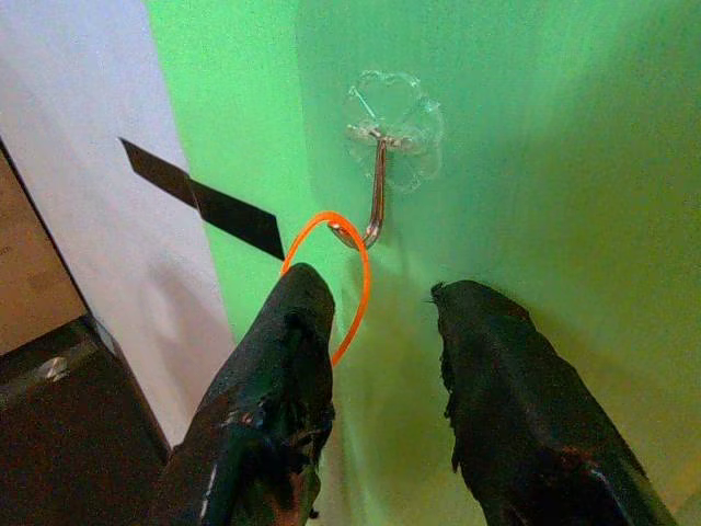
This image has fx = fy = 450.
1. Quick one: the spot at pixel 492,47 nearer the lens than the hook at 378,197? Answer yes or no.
yes
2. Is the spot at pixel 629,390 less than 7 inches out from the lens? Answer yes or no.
yes
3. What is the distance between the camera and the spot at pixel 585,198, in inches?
2.9 inches
